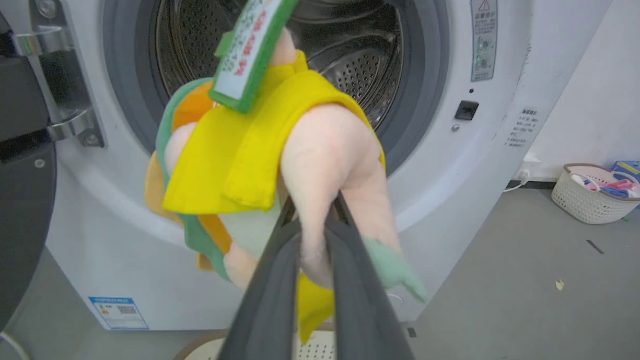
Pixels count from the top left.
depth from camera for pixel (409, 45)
0.26 meters.
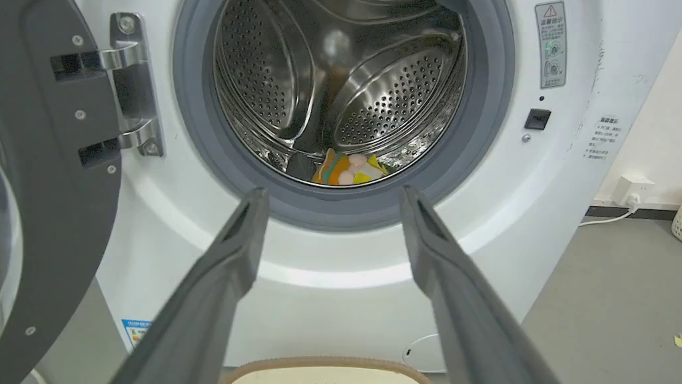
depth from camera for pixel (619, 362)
0.64 meters.
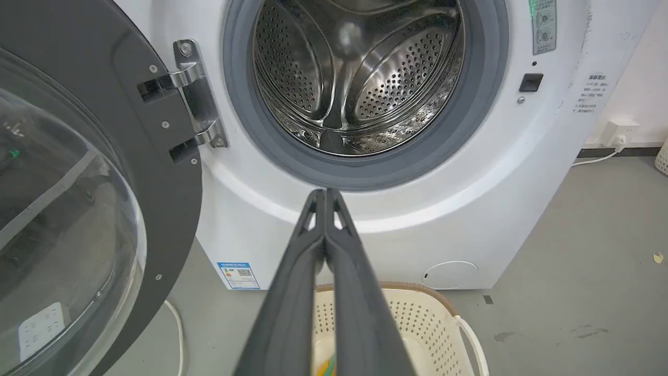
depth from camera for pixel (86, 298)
0.27 meters.
